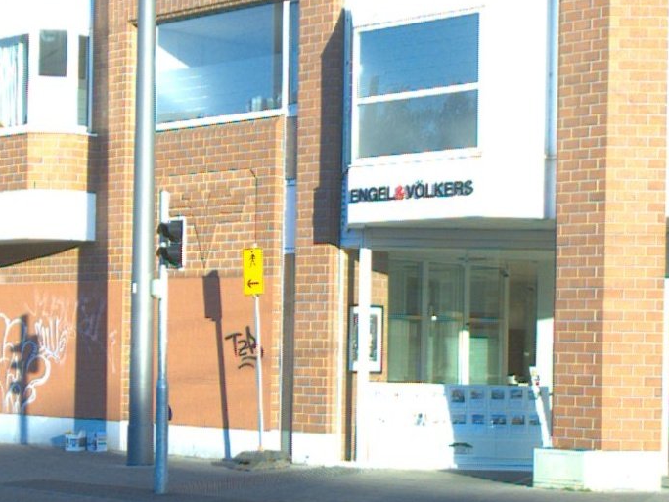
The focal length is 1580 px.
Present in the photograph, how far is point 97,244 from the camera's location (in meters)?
25.6

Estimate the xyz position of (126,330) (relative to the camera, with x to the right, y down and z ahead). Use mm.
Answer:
(-3333, 1198, 25134)

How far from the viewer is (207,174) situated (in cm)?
2400

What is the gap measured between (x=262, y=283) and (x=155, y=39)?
504 cm

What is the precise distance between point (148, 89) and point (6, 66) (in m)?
4.41

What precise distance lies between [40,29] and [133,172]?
2.70m

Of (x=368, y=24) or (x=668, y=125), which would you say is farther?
(x=368, y=24)

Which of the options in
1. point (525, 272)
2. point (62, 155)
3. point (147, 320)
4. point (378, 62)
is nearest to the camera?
point (378, 62)

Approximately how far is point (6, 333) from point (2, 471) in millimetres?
5872

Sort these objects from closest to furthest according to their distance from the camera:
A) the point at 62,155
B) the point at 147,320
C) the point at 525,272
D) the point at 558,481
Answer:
1. the point at 558,481
2. the point at 147,320
3. the point at 62,155
4. the point at 525,272

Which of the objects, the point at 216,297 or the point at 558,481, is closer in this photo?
the point at 558,481

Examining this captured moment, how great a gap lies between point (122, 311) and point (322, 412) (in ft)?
14.9

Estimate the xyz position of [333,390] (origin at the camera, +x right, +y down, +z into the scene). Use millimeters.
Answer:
(-23, 1878, 22270)

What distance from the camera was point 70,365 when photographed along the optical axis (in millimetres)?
25959

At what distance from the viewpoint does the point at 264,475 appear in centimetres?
2047

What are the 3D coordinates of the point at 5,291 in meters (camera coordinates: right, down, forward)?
(-5.72, 0.66, 27.20)

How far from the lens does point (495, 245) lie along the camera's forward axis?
22411 mm

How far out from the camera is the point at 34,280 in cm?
2667

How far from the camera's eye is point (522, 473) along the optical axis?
67.9 ft

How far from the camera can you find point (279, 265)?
2303cm

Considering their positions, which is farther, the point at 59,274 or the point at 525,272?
the point at 525,272

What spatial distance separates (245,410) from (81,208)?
4.61 metres

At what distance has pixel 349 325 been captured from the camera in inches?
886
